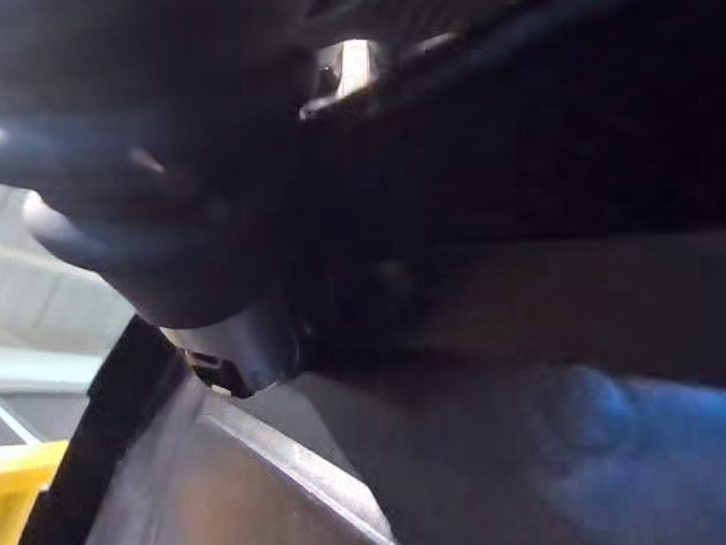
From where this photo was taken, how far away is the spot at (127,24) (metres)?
About 0.041 metres

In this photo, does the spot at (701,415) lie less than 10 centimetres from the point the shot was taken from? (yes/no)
Yes

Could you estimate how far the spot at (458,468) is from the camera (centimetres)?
About 8.2 centimetres

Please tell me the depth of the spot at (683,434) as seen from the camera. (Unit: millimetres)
About 81 millimetres

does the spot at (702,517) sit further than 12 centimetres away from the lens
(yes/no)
No

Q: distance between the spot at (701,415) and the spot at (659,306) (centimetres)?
About 1.6 centimetres

